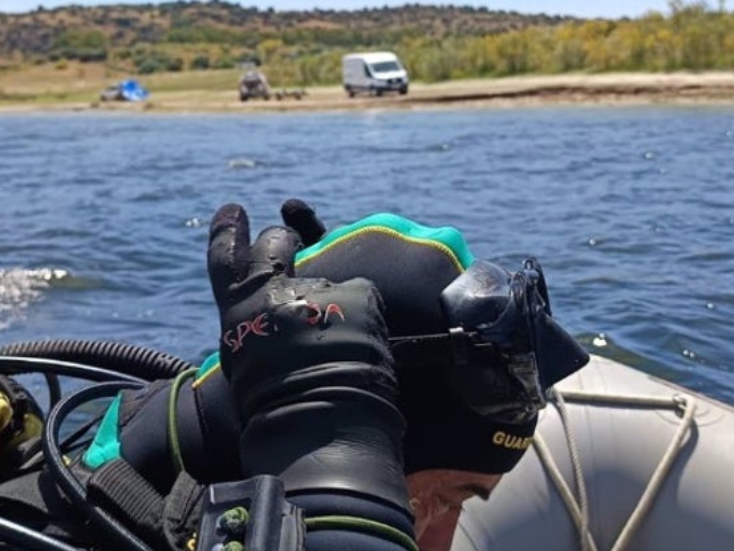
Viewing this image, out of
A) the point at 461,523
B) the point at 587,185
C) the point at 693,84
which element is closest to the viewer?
the point at 461,523

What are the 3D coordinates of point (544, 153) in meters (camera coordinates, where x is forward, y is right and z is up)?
(20.56, 3.09, 2.15)

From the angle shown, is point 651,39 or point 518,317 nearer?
point 518,317

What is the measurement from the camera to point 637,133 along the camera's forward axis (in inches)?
923

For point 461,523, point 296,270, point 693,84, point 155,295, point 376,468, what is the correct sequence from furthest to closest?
point 693,84
point 155,295
point 461,523
point 296,270
point 376,468

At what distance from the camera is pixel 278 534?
3.89ft

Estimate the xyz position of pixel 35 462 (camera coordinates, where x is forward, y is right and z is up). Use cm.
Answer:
(181, -52, -29)

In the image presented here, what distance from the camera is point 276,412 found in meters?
1.31

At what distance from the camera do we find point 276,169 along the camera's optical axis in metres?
20.1

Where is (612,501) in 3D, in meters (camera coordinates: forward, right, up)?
(3.75, 0.75, -0.69)

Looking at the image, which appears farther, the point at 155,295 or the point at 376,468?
the point at 155,295

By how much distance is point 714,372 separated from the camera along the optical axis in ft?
22.7

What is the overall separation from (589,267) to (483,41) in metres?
31.5

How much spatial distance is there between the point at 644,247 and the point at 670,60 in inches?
983

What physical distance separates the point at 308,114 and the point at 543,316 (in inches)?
1300

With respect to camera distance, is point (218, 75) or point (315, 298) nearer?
point (315, 298)

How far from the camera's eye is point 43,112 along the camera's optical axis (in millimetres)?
42534

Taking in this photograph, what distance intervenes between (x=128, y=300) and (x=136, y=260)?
6.27 ft

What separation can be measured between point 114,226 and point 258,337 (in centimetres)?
1262

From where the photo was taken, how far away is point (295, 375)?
51.5 inches

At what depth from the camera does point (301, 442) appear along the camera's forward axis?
1.29 metres

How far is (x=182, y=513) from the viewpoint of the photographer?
4.95 feet

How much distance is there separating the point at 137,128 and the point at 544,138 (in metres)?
13.9
